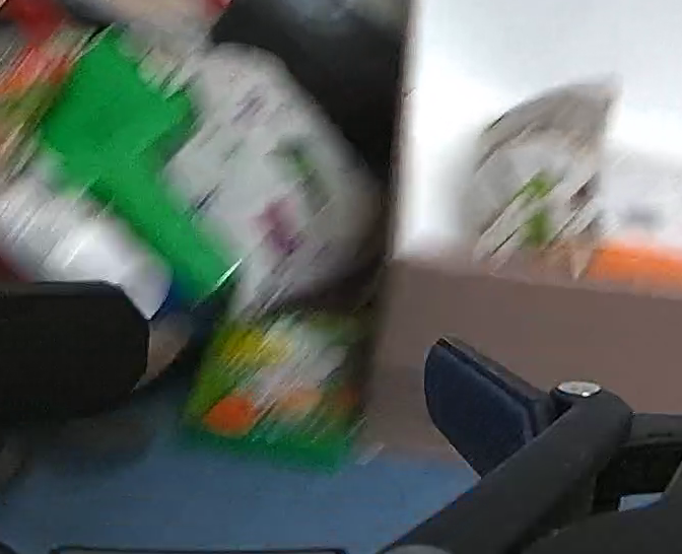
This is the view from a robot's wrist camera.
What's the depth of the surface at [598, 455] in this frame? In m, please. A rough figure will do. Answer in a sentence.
The depth of the surface at [598, 455] is 0.08m.

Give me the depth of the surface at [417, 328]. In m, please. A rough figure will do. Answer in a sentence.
The range from the camera to the surface at [417, 328] is 0.22m.

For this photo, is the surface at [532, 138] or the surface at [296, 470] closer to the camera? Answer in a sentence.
Between the surface at [532, 138] and the surface at [296, 470], the one closer to the camera is the surface at [296, 470].

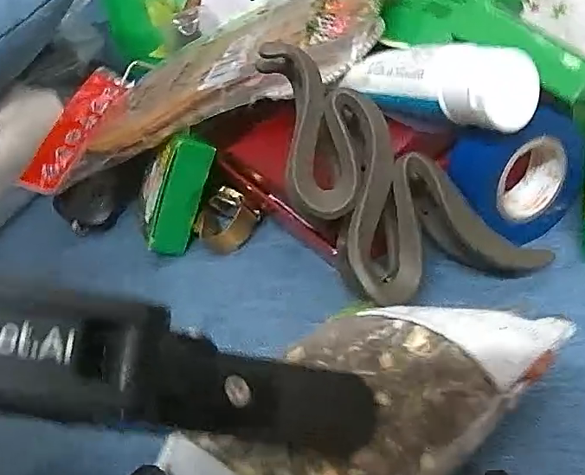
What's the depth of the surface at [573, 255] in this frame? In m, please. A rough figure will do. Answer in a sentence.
The depth of the surface at [573, 255] is 0.22m.

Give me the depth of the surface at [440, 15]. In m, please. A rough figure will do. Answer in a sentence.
The range from the camera to the surface at [440, 15] is 0.26m.

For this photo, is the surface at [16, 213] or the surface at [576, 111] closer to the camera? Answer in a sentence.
Between the surface at [16, 213] and the surface at [576, 111], the one closer to the camera is the surface at [576, 111].

